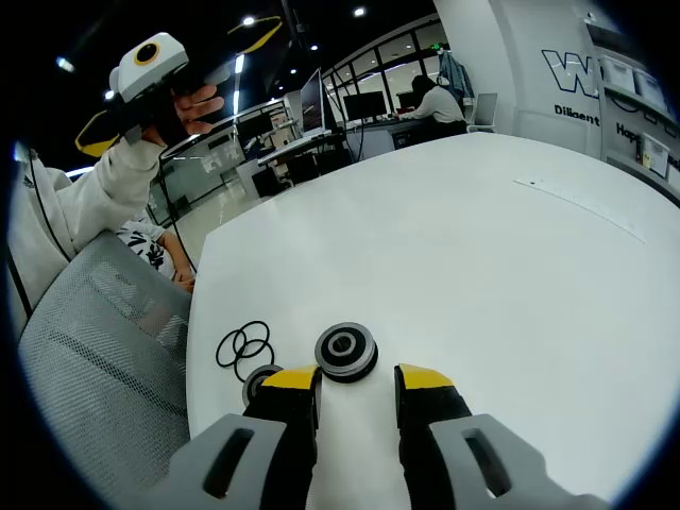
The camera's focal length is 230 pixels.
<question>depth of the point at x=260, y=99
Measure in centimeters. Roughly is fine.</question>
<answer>Roughly 415 centimeters.</answer>
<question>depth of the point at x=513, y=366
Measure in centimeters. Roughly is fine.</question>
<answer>Roughly 11 centimeters.</answer>
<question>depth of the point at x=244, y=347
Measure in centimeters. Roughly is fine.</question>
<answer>Roughly 18 centimeters.</answer>
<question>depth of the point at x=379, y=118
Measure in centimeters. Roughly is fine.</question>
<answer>Roughly 242 centimeters.</answer>
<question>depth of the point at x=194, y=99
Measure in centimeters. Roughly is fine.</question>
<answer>Roughly 14 centimeters.</answer>
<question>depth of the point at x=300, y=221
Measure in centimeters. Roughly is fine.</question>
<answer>Roughly 38 centimeters.</answer>
